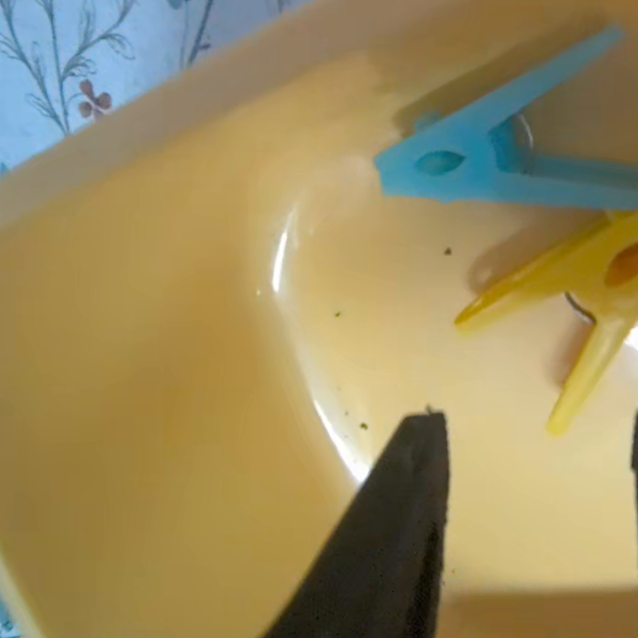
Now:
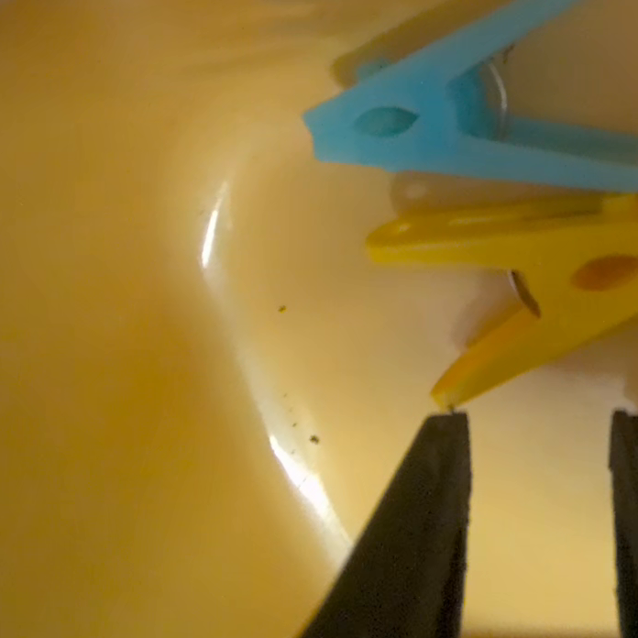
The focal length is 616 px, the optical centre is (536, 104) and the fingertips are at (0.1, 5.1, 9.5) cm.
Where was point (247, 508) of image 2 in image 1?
[309, 483]
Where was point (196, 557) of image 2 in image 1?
[271, 522]
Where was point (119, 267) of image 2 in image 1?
[209, 280]
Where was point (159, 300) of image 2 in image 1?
[236, 305]
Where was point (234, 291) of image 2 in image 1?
[296, 299]
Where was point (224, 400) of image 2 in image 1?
[285, 390]
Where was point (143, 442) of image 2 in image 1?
[228, 425]
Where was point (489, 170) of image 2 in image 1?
[522, 197]
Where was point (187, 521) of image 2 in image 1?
[263, 491]
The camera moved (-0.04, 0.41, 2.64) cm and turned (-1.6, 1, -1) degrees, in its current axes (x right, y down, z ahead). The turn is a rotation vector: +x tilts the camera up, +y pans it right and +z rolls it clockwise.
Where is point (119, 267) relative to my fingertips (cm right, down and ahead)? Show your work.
Same point in image 1: (209, 280)
Lens distortion: small
With the camera's turn undone = (209, 280) rotated by (1.6, -1, 1) degrees = (195, 257)
Disparity in x = 195 - 119 = 76 px
Pixels from centre = 195 - 536 = -341 px
Depth = (focal length × move right - pixels from centre × move ahead) / disparity = (616 × (-0.04) - (-341) × 2.64) / 76 = (-24.64 - (-900.24)) / 76 = 875.6 / 76 = 11.5 cm
Right of the camera ≈ -7.8 cm
Down from the camera ≈ 2.8 cm
Offset = (right, down, depth) - fingertips = (-7.8, 2.8, 11.5) - (0.1, 5.1, 9.5) = (-7.9, -2.3, 2.0) cm
Between the fingers? no
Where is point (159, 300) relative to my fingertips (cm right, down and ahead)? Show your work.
Same point in image 1: (236, 305)
Lens distortion: small
With the camera's turn undone = (236, 305) rotated by (1.6, -1, 1) degrees = (222, 282)
Disparity in x = 222 - 159 = 63 px
Pixels from centre = 222 - 536 = -314 px
Depth = (focal length × move right - pixels from centre × move ahead) / disparity = (616 × (-0.04) - (-314) × 2.64) / 63 = (-24.64 - (-828.96)) / 63 = 804.32 / 63 = 12.8 cm
Right of the camera ≈ -7.9 cm
Down from the camera ≈ 3.8 cm
Offset = (right, down, depth) - fingertips = (-7.9, 3.8, 12.8) - (0.1, 5.1, 9.5) = (-8.0, -1.3, 3.3) cm
Between the fingers? no
